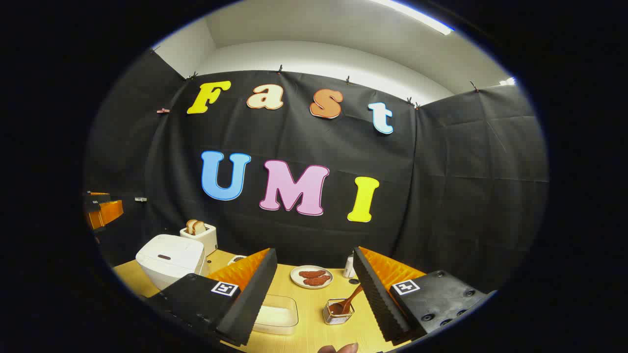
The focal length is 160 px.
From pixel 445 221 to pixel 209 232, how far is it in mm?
1324

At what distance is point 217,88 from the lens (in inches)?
31.03

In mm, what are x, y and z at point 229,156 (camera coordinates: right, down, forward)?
(-501, -156, 813)

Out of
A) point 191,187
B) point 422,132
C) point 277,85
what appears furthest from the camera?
point 422,132

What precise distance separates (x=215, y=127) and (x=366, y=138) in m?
0.968

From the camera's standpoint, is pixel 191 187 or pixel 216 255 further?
pixel 191 187

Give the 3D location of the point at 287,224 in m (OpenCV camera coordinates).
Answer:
(-0.155, 0.283, 0.848)

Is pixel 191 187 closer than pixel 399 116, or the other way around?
pixel 191 187

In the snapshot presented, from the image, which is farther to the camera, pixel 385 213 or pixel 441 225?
pixel 385 213

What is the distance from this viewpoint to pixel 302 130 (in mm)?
874

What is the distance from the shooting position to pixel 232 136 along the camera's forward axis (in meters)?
0.814

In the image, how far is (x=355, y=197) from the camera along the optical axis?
2.959 ft

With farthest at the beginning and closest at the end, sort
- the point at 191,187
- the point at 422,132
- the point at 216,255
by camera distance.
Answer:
the point at 422,132 → the point at 191,187 → the point at 216,255

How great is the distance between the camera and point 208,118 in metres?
0.777

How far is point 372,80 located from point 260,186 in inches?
52.49

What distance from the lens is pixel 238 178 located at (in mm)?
822

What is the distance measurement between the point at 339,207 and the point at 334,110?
68.5 centimetres

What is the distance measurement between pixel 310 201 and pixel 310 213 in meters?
0.076

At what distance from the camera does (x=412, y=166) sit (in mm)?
1003

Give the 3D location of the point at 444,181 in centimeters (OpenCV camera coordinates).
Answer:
(81.1, 1.1, 74.2)

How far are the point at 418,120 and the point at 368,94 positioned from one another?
0.491m

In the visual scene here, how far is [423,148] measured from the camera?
3.099ft

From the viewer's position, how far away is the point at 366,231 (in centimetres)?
90.1
